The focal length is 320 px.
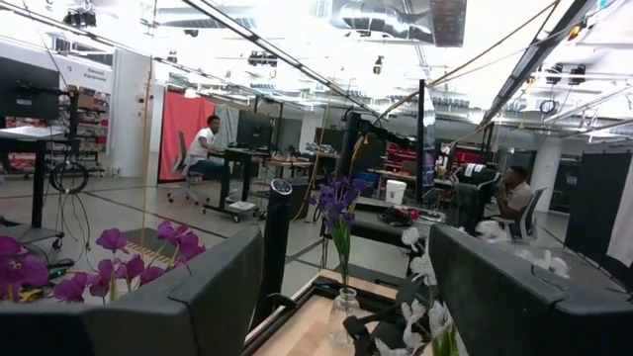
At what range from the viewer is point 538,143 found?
5105mm

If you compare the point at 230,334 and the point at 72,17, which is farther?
the point at 72,17

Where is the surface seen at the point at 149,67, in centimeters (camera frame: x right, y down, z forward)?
(-271.3, -181.6, 509.9)

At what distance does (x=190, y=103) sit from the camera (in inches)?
209.58

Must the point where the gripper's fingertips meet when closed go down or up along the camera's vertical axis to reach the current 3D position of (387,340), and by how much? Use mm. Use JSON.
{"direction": "down", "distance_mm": 233}

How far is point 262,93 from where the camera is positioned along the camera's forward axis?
17.874 ft

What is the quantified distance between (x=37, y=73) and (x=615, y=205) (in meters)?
6.21

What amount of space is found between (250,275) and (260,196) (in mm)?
4769

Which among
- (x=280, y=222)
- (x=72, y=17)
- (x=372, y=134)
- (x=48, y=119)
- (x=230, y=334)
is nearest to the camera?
(x=230, y=334)

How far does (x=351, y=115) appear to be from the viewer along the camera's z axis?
1.23 meters

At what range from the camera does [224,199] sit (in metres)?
4.38

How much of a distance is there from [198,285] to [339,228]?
65.0cm

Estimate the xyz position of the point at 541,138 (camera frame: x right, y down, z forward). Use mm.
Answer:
(3558, -675, 5087)

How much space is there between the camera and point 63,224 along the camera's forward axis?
3.07 meters

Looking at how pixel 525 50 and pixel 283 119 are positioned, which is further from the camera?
pixel 283 119

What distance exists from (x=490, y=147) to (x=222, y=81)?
14.898 ft

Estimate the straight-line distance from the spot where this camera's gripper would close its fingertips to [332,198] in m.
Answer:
0.62

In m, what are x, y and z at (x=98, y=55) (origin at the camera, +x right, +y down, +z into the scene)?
(-3.407, -1.933, 4.897)

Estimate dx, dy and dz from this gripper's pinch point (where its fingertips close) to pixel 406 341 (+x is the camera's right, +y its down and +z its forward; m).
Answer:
(0.122, 0.223, 0.372)

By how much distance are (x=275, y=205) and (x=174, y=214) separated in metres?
2.87

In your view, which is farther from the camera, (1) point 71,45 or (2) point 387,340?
(1) point 71,45

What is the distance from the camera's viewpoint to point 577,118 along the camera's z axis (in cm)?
489.9

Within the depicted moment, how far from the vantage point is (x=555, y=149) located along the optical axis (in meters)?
5.08

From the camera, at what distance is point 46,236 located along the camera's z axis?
8.572 feet

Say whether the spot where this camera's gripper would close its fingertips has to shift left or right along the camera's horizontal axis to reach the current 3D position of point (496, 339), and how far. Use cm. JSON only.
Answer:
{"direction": "right", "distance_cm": 3.0}

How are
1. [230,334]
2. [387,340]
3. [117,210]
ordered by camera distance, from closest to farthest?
1. [230,334]
2. [387,340]
3. [117,210]

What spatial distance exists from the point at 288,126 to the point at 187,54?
206.3 centimetres
